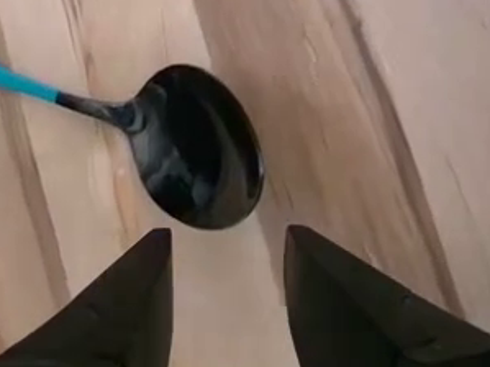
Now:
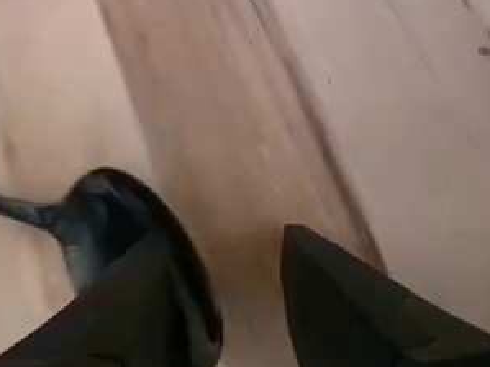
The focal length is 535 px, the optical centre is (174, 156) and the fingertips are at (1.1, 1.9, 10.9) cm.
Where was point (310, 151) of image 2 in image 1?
[346, 41]
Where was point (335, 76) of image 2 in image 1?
out of view
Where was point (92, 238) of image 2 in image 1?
[158, 121]
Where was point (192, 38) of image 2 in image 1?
out of view
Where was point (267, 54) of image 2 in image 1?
out of view
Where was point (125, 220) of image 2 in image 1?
[187, 102]
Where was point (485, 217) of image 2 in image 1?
out of view
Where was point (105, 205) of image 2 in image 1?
[171, 91]
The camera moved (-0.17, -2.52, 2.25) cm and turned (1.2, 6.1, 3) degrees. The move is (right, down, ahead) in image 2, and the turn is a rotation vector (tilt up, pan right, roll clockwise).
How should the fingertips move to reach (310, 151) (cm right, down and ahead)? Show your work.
Same point in image 1: (346, 41)
Lens distortion: small
Without the rotation = (346, 41) rotated by (-1.2, -6.1, -3) degrees = (279, 49)
Parallax in y = 49 - 151 = -102 px
Pixels from centre = 49 - 156 = -107 px
Depth = (focal length * move down - pixels from centre * move ahead) / parallax = (535 * (-2.52) - (-107) * 2.25) / (-102) = (-1348.2 - (-240.75)) / (-102) = -1107.45 / (-102) = 10.9 cm
Right of the camera = (x - centre x) * depth / focal length = (310 - 174) * 10.9 / 535 = 2.8 cm
Down from the camera = (y - centre y) * depth / focal length = (151 - 156) * 10.9 / 535 = -0.1 cm
Offset = (right, down, depth) - fingertips = (2.8, -0.1, 10.9) - (1.1, 1.9, 10.9) = (1.7, -2.0, 0.0) cm
Between the fingers? no
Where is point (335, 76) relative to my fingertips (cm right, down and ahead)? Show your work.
Same point in image 1: out of view, so can't triangulate
Estimated depth: about 10.4 cm
Right of the camera = (x - centre x) * depth / focal length = (335 - 174) * 10.4 / 535 = 3.1 cm
Down from the camera = (y - centre y) * depth / focal length = (76 - 156) * 10.4 / 535 = -1.6 cm
Offset = (right, down, depth) - fingertips = (3.1, -1.6, 10.4) - (1.1, 1.9, 10.9) = (2.0, -3.5, -0.5) cm
Between the fingers? no
